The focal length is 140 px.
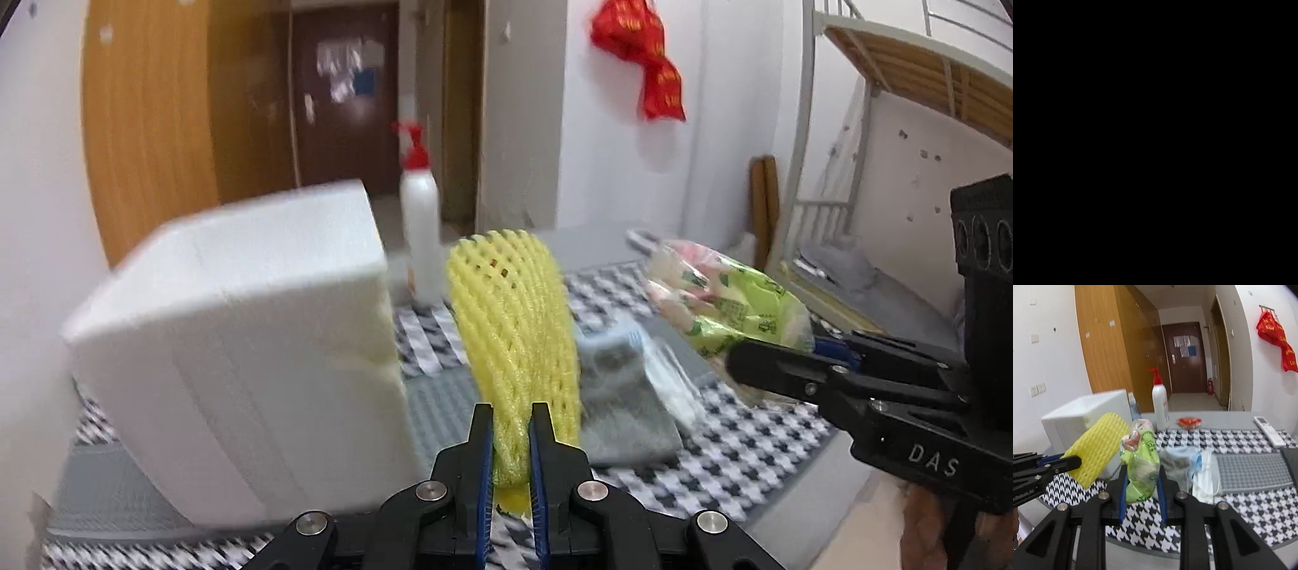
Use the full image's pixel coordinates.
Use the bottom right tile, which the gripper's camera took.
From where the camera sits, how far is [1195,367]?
3.462 meters

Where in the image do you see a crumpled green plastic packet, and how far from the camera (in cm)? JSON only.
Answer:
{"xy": [1142, 460], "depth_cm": 9.7}

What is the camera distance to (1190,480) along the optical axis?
8.51 inches

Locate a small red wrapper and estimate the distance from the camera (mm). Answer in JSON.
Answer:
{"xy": [1188, 422], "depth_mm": 449}

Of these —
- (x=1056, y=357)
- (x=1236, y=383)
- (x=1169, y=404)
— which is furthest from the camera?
(x=1169, y=404)

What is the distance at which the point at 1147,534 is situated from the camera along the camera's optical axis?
0.549ft

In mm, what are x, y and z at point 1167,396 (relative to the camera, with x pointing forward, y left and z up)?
(3372, -306, 768)

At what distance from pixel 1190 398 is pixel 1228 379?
1200mm

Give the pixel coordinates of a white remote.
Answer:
(1269, 431)

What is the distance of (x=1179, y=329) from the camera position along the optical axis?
9.966 feet

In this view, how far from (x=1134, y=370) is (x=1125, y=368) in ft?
0.454

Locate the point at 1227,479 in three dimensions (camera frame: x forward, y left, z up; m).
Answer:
(0.243, -0.150, -0.103)

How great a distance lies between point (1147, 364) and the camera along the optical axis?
6.530 ft

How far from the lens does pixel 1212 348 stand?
270.1cm

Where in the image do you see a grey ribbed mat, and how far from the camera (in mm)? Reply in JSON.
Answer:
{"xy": [1253, 471], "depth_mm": 241}

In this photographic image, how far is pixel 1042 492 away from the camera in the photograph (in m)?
0.091

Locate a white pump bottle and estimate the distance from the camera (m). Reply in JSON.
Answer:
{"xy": [1160, 405], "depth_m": 0.424}

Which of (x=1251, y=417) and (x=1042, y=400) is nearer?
(x=1251, y=417)

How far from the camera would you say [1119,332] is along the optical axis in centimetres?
121.4

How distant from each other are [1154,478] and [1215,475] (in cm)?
18.2

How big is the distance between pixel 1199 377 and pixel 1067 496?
3930mm

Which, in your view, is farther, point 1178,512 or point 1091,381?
point 1091,381
